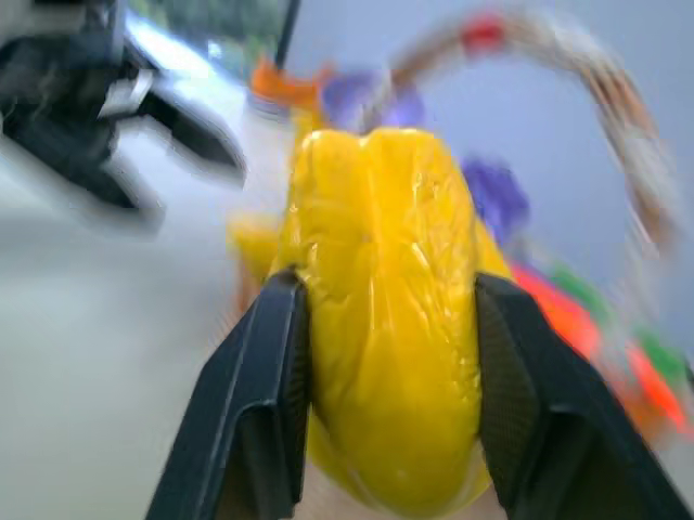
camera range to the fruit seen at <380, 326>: 3.0 in
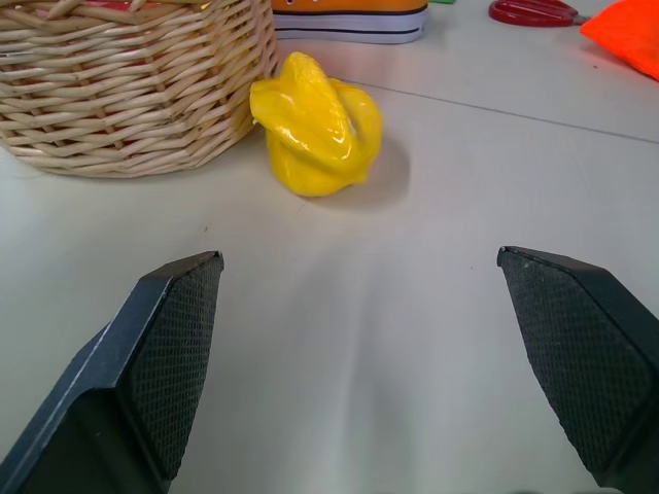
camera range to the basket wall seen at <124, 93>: 8.0 in
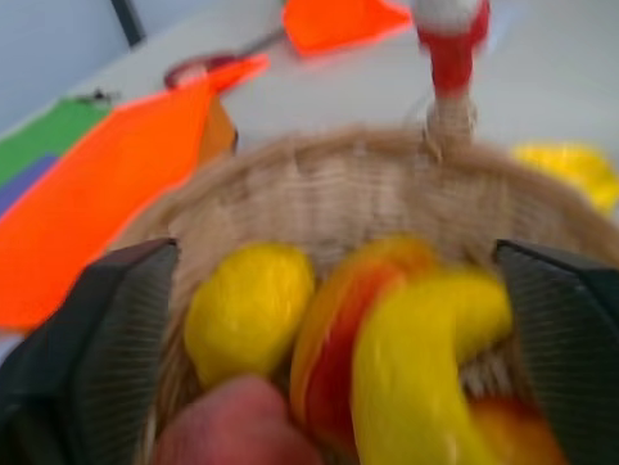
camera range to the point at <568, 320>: 3.1 in
